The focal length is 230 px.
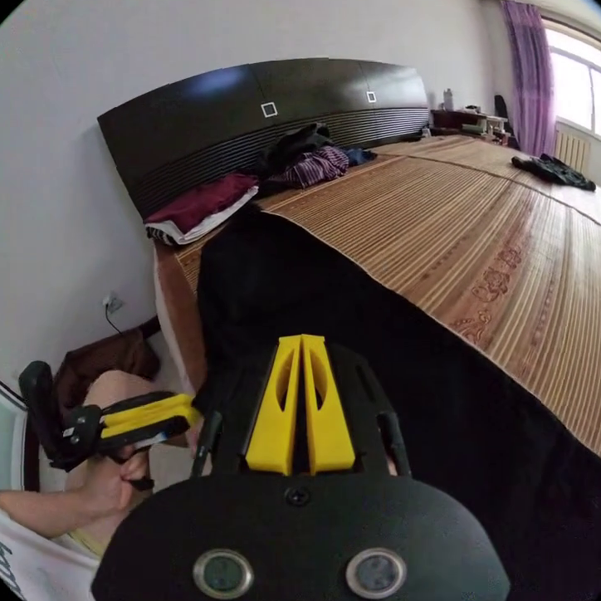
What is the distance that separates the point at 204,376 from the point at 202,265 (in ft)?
0.996

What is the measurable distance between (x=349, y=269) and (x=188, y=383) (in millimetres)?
361

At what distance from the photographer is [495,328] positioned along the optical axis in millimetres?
302

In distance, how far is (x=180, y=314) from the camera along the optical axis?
49.1 centimetres

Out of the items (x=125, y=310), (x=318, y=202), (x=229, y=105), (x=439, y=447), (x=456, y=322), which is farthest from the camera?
(x=125, y=310)

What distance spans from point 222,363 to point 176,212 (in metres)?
0.627

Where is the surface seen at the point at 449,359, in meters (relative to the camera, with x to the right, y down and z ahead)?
(0.202, 0.078, 0.274)

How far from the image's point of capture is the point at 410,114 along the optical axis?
1.602 meters

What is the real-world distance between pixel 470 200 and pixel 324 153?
654mm

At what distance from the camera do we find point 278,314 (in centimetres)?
41.4

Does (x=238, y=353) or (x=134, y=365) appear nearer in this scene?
(x=238, y=353)

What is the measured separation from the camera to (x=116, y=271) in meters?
1.168

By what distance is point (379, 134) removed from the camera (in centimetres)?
153.6

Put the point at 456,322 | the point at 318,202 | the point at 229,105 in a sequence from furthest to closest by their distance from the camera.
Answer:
1. the point at 229,105
2. the point at 318,202
3. the point at 456,322

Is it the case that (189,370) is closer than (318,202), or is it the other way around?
(189,370)

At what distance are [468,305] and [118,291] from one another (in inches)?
66.94

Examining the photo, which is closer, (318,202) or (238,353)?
(238,353)

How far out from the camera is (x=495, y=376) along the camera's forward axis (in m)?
0.234

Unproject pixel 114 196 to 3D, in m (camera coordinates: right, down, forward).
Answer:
(-1.001, -0.576, 0.961)

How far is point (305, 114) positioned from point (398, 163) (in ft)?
2.346

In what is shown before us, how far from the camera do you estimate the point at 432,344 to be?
0.297 meters

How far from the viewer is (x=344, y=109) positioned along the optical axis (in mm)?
1308

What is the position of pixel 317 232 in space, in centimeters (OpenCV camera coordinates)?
(4.6, -18.2, 61.7)
